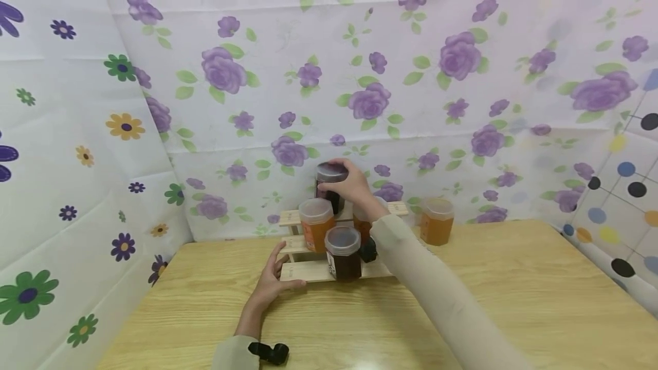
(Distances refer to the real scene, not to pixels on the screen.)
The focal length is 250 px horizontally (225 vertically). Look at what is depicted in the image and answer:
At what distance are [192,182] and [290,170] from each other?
237mm

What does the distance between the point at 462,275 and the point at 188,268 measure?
656 mm

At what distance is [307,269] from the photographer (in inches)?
21.89

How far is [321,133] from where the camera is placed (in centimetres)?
56.3

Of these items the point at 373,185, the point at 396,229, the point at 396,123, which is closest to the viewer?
the point at 396,229

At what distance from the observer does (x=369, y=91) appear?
0.53 meters

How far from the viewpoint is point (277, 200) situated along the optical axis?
66.1 cm

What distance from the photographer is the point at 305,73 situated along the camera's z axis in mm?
496

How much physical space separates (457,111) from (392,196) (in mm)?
264

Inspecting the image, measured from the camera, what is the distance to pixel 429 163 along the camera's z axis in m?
0.61

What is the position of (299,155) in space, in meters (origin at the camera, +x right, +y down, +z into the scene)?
(-0.074, -0.078, 0.590)

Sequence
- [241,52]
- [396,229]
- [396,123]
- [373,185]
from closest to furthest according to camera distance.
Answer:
1. [396,229]
2. [241,52]
3. [396,123]
4. [373,185]

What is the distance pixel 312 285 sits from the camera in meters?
0.55

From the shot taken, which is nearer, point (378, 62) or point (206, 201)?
point (378, 62)

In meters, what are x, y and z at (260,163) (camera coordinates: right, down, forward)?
(-0.167, -0.058, 0.594)

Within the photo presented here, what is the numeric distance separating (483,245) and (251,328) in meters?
0.57

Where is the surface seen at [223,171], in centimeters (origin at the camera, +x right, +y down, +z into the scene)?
(-25.5, -3.9, 60.0)

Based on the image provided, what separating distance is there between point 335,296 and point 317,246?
0.12m

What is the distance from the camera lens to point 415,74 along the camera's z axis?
504mm

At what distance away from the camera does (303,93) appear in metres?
0.52

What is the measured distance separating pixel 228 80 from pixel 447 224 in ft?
1.93

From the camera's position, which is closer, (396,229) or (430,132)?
(396,229)
